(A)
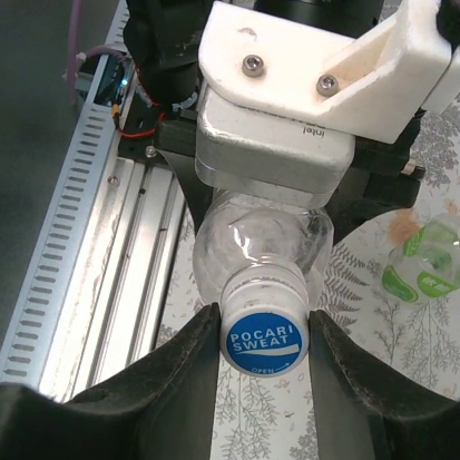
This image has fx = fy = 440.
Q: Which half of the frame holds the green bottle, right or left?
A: right
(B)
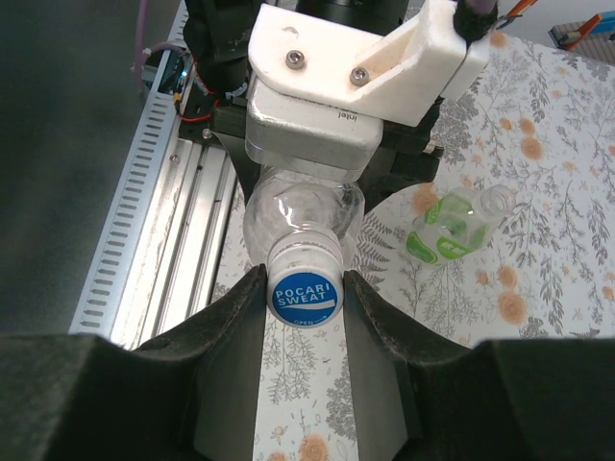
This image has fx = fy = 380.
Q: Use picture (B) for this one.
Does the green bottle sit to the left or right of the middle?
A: right
